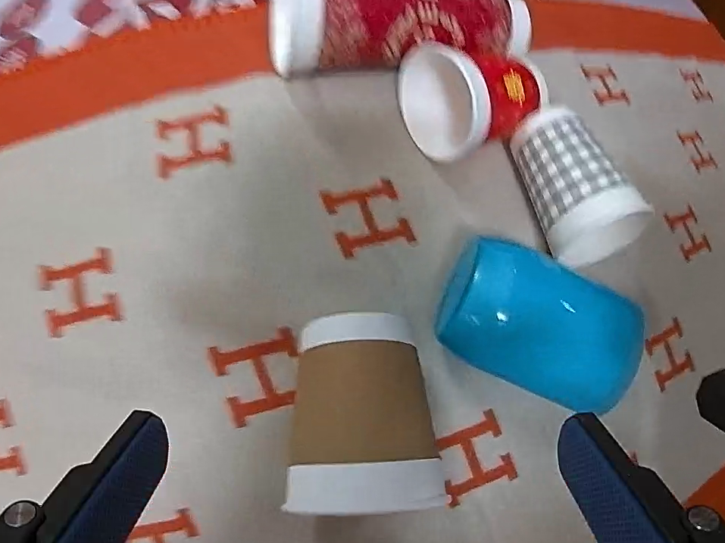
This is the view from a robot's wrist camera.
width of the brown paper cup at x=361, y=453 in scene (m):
0.059
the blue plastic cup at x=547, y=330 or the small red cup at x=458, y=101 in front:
blue plastic cup
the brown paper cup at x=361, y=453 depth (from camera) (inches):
7.0
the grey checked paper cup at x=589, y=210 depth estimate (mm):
236
